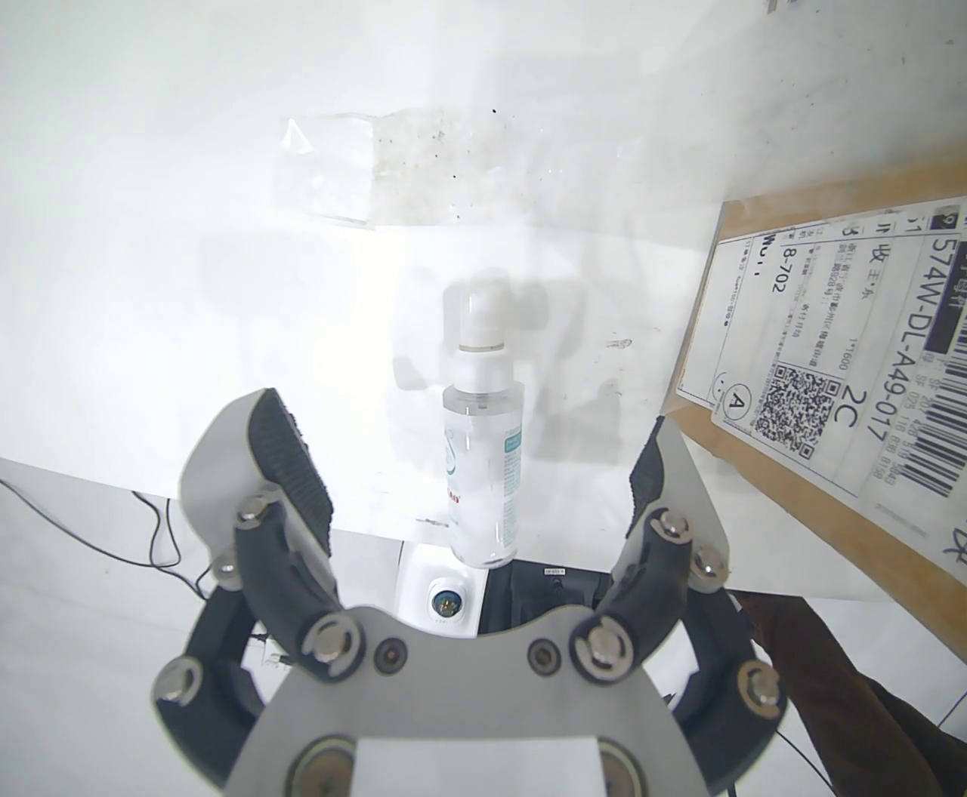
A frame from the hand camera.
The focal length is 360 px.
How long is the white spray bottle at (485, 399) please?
~15.0 centimetres.
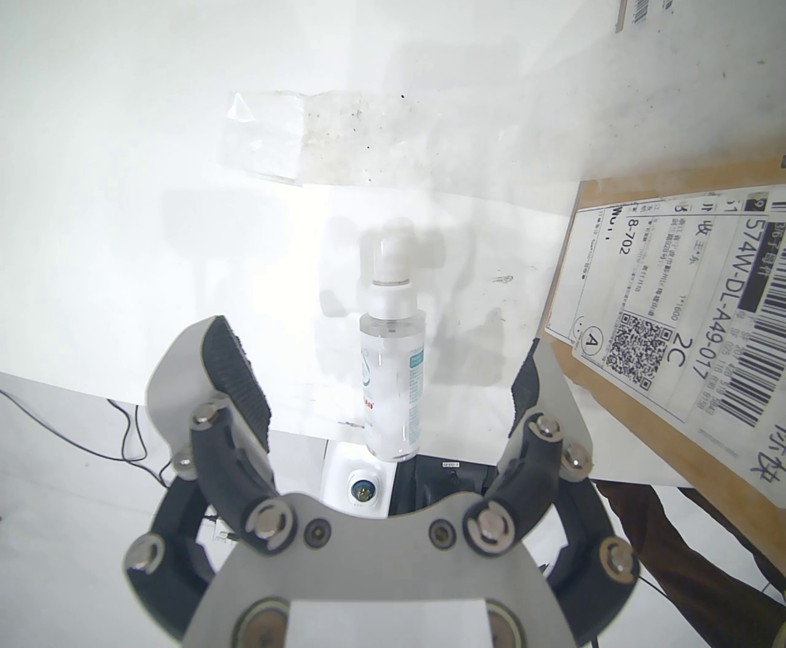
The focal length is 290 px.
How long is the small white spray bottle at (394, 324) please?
~15.1 centimetres.
